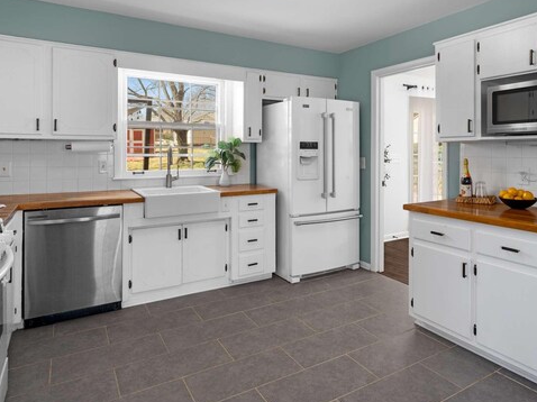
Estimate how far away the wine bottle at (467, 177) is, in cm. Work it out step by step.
Opposite edges: (466, 157), (466, 197)
Real span ≈ 31.7 cm
Span in the image = 197 − 157 = 40 px
Focal length ≈ 390 px
Depth = focal length × real span / span in the image = 390 × 31.7 / 40 = 309.1 cm
